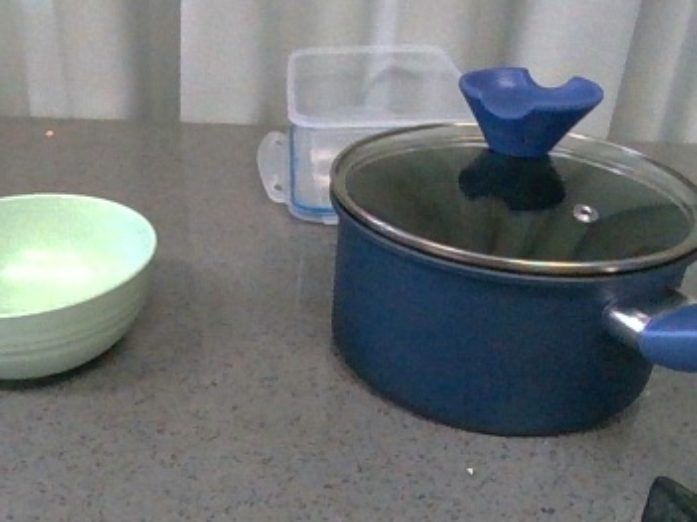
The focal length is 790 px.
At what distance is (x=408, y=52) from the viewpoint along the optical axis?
70.9 cm

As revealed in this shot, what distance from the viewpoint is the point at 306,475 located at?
12.48 inches

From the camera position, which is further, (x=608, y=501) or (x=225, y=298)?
(x=225, y=298)

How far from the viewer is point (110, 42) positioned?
70.8 cm

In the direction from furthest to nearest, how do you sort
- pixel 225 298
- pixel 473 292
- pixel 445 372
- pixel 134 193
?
1. pixel 134 193
2. pixel 225 298
3. pixel 445 372
4. pixel 473 292

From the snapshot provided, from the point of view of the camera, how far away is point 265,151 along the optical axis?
0.638 metres

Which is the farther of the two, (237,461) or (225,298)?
(225,298)

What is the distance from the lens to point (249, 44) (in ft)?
2.327

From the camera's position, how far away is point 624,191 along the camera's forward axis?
37.3cm

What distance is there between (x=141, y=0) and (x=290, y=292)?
0.386 m

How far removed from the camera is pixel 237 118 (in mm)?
739

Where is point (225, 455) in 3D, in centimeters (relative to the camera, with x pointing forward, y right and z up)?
(32.4, -5.1, -8.2)

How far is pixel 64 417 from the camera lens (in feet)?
1.107

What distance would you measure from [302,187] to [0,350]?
272 millimetres

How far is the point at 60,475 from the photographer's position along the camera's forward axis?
303 millimetres

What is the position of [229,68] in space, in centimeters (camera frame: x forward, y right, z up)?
(71.9, -10.8, 17.3)

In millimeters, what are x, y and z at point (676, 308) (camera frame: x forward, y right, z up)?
(316, 122, -19)

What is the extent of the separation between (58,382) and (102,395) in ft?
0.082

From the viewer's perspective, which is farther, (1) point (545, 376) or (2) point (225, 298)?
(2) point (225, 298)

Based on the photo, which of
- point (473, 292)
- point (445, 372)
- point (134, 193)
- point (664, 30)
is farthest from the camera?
point (664, 30)

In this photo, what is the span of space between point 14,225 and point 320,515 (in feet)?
0.787

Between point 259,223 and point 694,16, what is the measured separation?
43.7 cm
